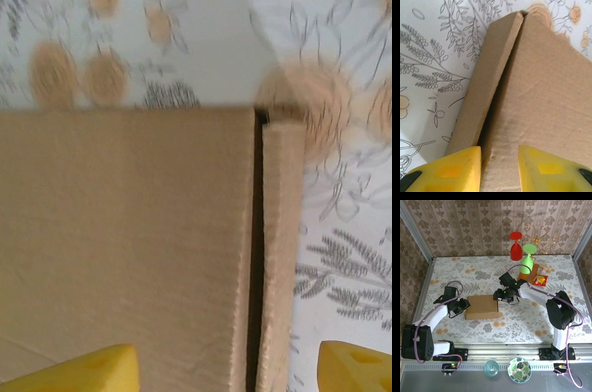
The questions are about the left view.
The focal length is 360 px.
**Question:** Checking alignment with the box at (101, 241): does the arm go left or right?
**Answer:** left

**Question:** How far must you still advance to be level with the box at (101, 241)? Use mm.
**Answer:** 60 mm

